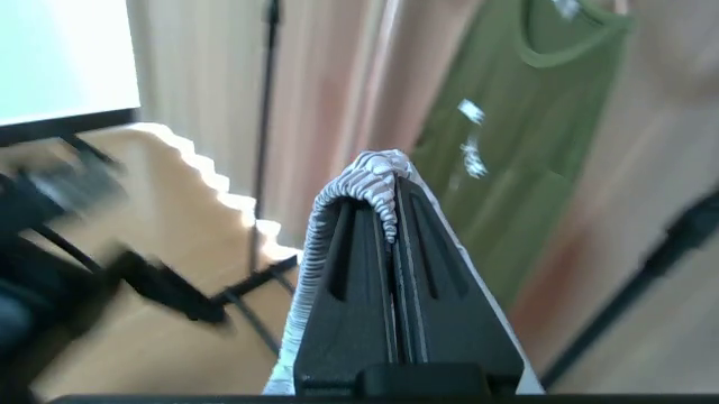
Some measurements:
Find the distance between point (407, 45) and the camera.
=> 68.8 cm.
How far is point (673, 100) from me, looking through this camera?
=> 49.4 cm.
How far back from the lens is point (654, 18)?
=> 47.3 cm.
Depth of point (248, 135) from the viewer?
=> 112.1 cm.
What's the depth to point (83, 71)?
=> 153.3 cm.
